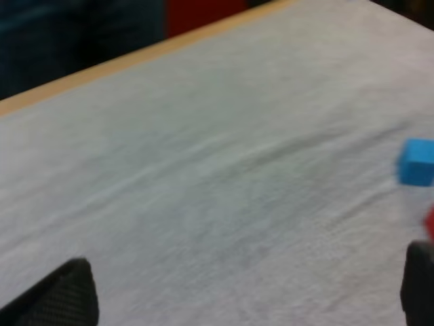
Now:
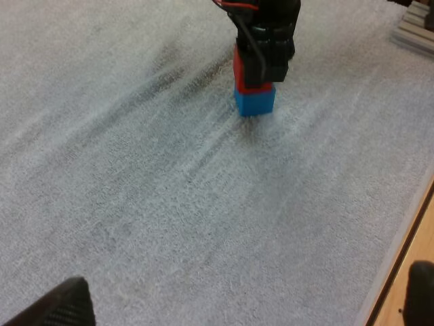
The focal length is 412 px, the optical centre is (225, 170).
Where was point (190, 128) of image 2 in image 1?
[346, 179]
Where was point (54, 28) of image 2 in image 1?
[247, 71]
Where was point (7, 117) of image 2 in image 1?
[193, 132]
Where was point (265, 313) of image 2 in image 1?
out of view
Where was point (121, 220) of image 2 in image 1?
[262, 241]
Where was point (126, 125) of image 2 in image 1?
[287, 162]
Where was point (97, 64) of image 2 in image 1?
[275, 107]
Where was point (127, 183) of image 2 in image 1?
[275, 211]
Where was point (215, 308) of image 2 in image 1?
out of view
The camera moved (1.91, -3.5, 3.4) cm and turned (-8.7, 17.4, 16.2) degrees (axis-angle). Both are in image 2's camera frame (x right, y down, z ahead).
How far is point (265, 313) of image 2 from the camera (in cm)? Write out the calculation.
Same point in image 1: out of view, so can't triangulate
Estimated depth ≈ 35.7 cm
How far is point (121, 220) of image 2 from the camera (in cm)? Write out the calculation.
Same point in image 1: (262, 241)
Lens distortion: small
With the camera's turn undone = (262, 241) rotated by (8.7, -17.4, -16.2) degrees = (147, 183)
Parallax in y = 183 - 220 = -37 px
Pixels from centre = 183 - 170 = 13 px
Depth = (focal length * move down - pixels from centre * move ahead) / parallax = (412 * (-3.5) - 13 * 3.4) / (-37) = (-1442 - 44.2) / (-37) = -1486.2 / (-37) = 40.2 cm
